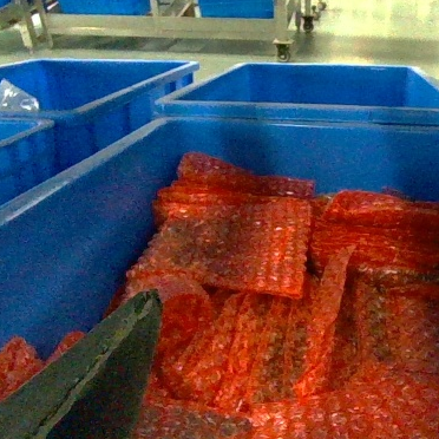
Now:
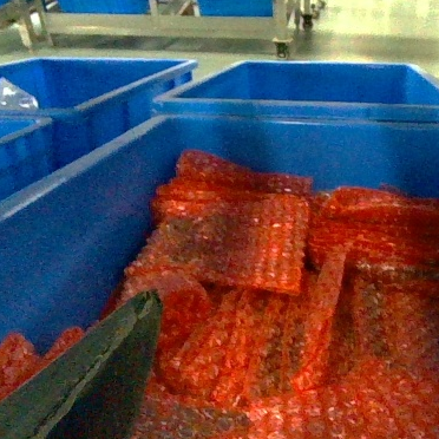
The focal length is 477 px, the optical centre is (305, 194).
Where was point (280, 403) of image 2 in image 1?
[283, 408]
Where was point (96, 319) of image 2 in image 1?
[97, 321]
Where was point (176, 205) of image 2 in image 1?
[178, 208]
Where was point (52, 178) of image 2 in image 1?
[54, 181]
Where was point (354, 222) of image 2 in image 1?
[356, 225]
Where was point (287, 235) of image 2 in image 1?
[289, 238]
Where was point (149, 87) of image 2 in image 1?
[150, 89]
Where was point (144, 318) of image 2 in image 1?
on the gripper
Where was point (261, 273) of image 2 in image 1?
[263, 276]
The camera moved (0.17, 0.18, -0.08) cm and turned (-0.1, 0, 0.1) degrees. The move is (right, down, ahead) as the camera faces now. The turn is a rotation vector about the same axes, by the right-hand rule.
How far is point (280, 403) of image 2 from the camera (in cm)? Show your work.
Match in image 1: (283, 408)
Lens distortion: small
With the camera's turn undone = (283, 408) rotated by (0.1, 0, -0.1) degrees = (283, 407)
Parallax in y = 407 - 403 = 4 px, too small to triangulate
Estimated depth ≈ 24.2 cm
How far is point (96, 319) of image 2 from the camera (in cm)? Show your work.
Match in image 1: (97, 321)
Lens distortion: small
With the camera's turn undone = (97, 321) rotated by (0.1, 0, -0.1) degrees = (97, 320)
Parallax in x = 97 - 96 = 1 px, too small to triangulate
Estimated depth ≈ 36.1 cm
